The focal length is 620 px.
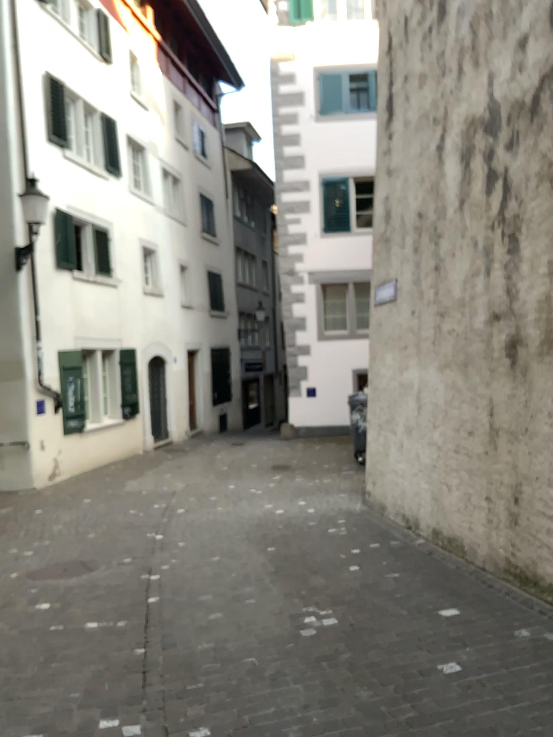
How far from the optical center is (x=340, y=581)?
4.74 m

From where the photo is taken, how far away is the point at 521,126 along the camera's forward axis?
13.8 ft

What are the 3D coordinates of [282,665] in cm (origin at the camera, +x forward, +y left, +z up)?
(336, -4, -164)

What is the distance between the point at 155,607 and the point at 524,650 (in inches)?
101

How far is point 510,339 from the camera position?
4383mm

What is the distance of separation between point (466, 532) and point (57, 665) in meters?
3.05

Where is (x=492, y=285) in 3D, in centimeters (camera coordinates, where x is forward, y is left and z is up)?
(451, -157, 55)

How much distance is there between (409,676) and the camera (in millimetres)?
3096

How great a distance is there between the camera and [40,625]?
4344 millimetres

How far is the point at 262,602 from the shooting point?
4.47 meters

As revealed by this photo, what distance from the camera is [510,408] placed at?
14.4ft

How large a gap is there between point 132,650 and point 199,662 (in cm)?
50

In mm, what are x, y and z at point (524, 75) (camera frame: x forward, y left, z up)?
(4168, -1664, 1910)

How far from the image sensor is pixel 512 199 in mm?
4262

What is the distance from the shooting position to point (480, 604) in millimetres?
4043
